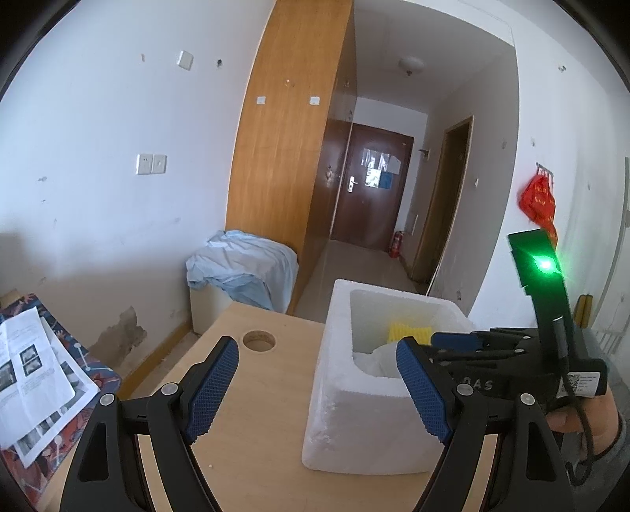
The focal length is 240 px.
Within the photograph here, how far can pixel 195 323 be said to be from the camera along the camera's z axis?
52.93 inches

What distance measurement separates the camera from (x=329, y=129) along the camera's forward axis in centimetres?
147.4

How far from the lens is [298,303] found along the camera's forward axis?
2026mm

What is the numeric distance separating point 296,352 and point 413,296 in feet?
0.723

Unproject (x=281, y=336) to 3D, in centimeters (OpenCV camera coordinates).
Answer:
(-6.4, 11.6, 43.6)

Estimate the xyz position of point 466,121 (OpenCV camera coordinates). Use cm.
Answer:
(150.5, -153.3, 172.1)

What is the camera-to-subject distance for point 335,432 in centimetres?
16.4

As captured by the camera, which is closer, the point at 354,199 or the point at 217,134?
the point at 217,134

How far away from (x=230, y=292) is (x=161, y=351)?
0.538 meters

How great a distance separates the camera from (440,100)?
237.5 centimetres

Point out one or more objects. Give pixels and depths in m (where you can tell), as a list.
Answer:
- wooden wardrobe (284, 158): 1.413 m
- yellow foam mesh (410, 333)
- blue sheet (244, 268): 1.229 m
- white soft sheet (374, 358)
- wooden table (252, 394): 0.301 m
- white foam box (354, 414): 0.151 m

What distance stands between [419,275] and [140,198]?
9.742ft

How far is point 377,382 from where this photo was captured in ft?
0.506

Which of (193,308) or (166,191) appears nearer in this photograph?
(166,191)

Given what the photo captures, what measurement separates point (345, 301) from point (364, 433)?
136 mm

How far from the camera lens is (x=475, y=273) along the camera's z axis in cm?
150.0

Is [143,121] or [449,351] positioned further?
[143,121]

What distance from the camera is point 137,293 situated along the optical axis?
88.6 centimetres
